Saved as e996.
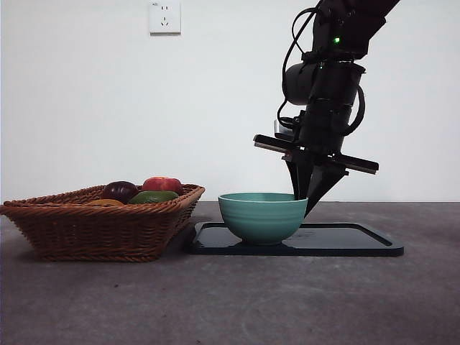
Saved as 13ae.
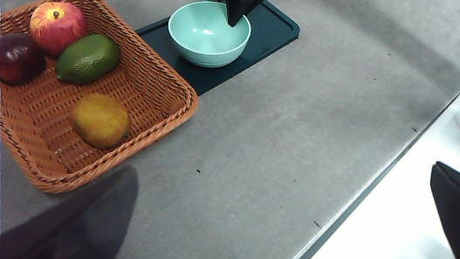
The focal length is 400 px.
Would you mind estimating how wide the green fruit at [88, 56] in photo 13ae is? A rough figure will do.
about 5 centimeters
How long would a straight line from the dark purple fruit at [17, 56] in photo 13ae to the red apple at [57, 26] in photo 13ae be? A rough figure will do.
about 6 centimeters
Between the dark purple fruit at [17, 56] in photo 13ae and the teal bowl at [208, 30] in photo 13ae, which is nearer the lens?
the dark purple fruit
